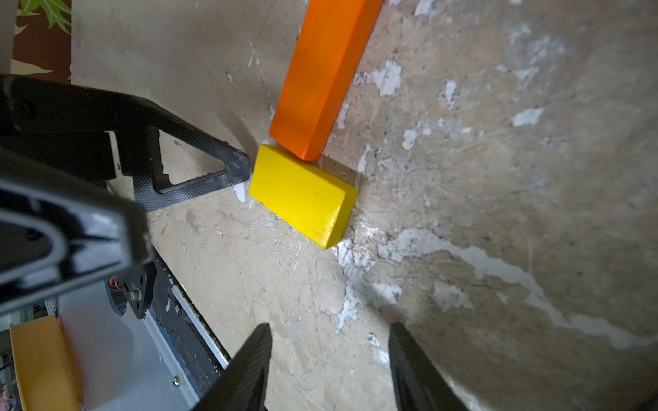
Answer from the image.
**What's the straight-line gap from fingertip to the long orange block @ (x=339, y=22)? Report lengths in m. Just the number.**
0.123

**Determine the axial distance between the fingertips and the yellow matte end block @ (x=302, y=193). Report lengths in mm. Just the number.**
43

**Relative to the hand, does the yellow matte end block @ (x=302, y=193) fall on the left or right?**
left

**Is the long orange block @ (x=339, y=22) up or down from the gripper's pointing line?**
up

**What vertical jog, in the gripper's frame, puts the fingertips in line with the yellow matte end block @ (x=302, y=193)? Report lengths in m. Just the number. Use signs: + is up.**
0.041

